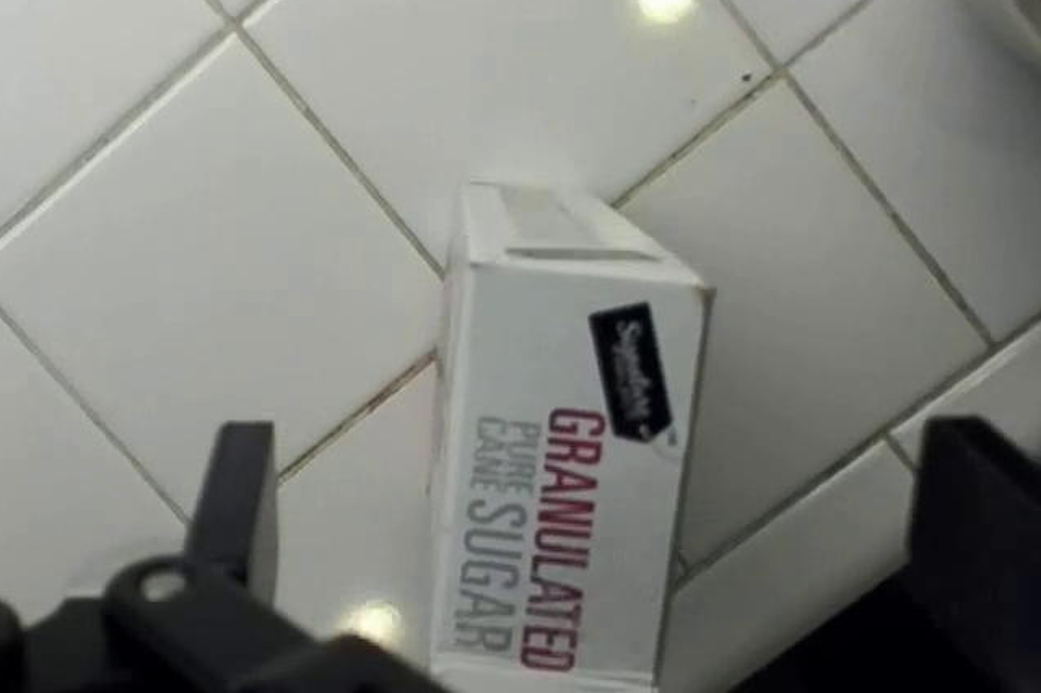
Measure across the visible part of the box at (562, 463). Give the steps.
Actual size: about 3.9 cm
Edge pixels: (438, 447), (681, 479)
Size in the image = sqrt((681 - 438)^2 + (479 - 447)^2) = 245 px
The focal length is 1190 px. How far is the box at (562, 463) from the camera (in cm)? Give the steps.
Depth = focal length * actual size / size in the image = 1190 * 3.9 / 245 = 18.9 cm
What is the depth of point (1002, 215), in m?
0.343
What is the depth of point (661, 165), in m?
0.345
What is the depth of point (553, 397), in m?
0.189
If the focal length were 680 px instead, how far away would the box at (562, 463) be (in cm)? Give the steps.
Depth = focal length * actual size / size in the image = 680 * 3.9 / 245 = 10.8 cm
